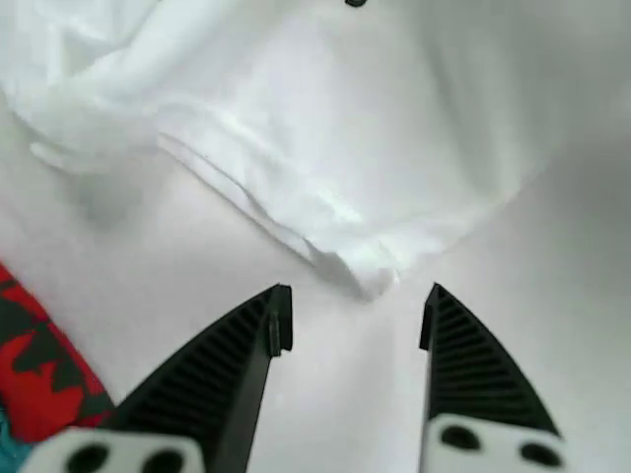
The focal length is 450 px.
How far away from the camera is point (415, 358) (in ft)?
0.54

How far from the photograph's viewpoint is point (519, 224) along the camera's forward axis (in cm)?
15.2

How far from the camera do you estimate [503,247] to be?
0.15 m

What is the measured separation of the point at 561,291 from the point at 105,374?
0.17m

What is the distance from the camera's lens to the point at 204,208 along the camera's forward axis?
0.16 m

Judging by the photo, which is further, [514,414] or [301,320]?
[301,320]

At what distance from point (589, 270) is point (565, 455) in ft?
0.33

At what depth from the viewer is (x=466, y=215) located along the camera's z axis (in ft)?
0.51

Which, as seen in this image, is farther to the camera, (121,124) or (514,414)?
(121,124)

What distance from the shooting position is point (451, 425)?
3.03 inches

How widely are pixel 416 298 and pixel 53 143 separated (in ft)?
0.46

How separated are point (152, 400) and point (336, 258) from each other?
0.279 feet

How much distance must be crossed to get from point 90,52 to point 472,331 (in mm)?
147

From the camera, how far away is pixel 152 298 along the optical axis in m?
0.17

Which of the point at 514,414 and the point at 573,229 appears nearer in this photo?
the point at 514,414

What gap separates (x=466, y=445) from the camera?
7.6cm

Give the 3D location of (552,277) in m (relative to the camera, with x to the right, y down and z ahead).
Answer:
(0.086, 0.016, 0.156)

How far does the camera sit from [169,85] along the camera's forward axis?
0.15 meters

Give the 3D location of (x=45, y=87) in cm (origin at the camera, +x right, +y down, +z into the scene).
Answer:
(-9.0, -5.0, 15.5)

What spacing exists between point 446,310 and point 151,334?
115 mm

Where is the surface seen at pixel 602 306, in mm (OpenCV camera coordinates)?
(104, 27, 157)
